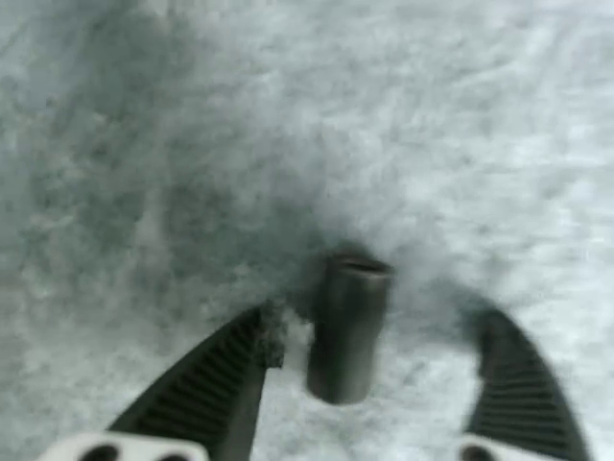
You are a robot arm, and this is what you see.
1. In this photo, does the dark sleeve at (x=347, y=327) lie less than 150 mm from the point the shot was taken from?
yes
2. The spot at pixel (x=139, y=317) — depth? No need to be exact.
around 116 mm
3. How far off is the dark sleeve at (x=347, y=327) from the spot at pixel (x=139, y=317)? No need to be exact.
around 56 mm
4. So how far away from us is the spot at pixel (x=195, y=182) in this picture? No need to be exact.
around 108 mm
